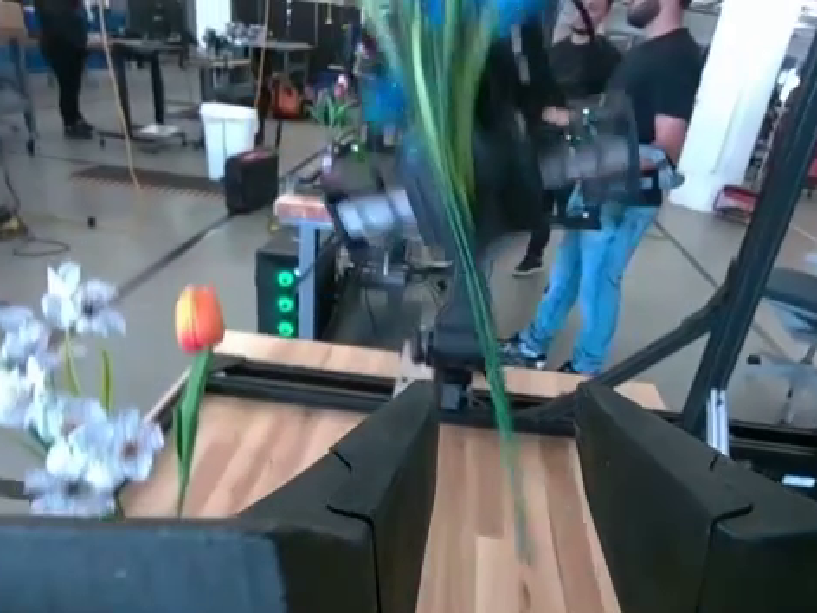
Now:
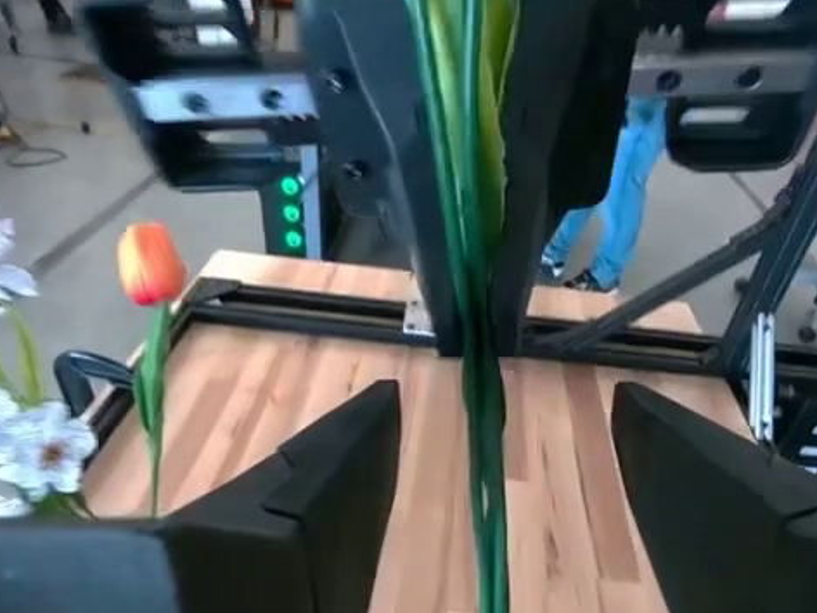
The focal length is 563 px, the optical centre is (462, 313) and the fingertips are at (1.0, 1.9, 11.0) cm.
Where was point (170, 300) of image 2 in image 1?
[214, 348]
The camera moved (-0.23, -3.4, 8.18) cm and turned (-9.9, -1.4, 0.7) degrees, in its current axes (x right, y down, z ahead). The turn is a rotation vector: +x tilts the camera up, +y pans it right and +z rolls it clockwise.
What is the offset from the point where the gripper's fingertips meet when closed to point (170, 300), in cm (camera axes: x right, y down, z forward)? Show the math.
Same point in image 1: (214, 348)
Lens distortion: small
With the camera's turn undone = (214, 348) rotated by (9.9, 1.4, -0.7) degrees = (229, 253)
Shift in x = 229 - 170 = 59 px
Pixels from centre = 229 - 462 = -233 px
Depth = (focal length * move right - pixels from centre * move ahead) / shift = (563 * (-0.23) - (-233) * 8.18) / 59 = (-129.49 - (-1905.94)) / 59 = 1776.45 / 59 = 30.1 cm
Right of the camera = (x - centre x) * depth / focal length = (170 - 462) * 30.1 / 563 = -15.6 cm
Down from the camera = (y - centre y) * depth / focal length = (300 - 313) * 30.1 / 563 = -0.7 cm
Offset = (right, down, depth) - fingertips = (-15.6, -0.7, 30.1) - (1.0, 1.9, 11.0) = (-16.6, -2.6, 19.1) cm
Between the fingers? no
